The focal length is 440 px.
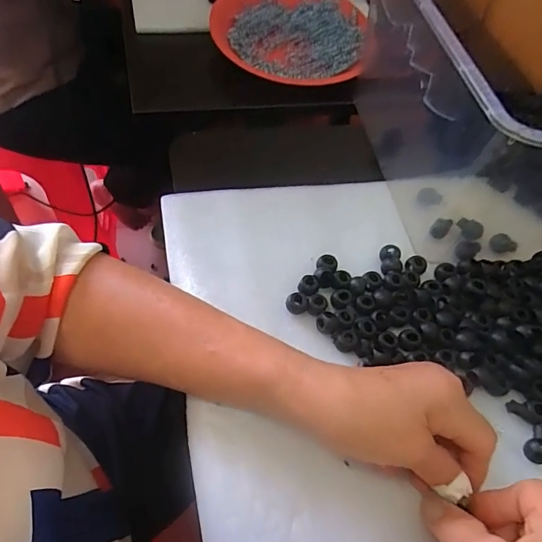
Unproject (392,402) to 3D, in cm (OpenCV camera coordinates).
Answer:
(6.9, 7.7, 24.7)

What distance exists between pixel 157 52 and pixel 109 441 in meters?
0.489

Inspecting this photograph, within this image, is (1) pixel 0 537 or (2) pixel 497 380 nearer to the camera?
(1) pixel 0 537

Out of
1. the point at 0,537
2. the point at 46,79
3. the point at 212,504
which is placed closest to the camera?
the point at 0,537

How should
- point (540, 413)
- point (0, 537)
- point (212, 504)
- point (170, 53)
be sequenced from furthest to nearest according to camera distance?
point (170, 53)
point (540, 413)
point (212, 504)
point (0, 537)

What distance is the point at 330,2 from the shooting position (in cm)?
59.0

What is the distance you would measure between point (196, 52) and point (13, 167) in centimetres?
48.6

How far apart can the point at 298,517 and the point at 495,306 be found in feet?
0.775

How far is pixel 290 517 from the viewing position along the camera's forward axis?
0.879ft

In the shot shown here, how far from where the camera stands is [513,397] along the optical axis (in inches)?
13.17

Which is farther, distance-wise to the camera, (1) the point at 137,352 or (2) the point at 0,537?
(1) the point at 137,352

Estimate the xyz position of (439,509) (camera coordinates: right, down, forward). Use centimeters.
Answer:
(10.1, 14.5, 25.6)

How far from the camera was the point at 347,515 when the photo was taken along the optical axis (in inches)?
10.61

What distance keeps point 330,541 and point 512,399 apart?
0.577ft

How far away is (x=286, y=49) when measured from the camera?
1.846 feet

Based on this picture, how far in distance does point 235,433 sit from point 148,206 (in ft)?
2.967

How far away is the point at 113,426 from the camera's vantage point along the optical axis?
0.467 meters

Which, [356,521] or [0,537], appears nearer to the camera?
[0,537]

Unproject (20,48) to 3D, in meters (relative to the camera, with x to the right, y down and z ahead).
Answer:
(-0.369, -0.320, 0.658)

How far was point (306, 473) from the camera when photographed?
28.5cm

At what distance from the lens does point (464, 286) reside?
37.3 cm

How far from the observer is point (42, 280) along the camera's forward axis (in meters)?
0.288

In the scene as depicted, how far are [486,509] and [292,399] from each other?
128mm
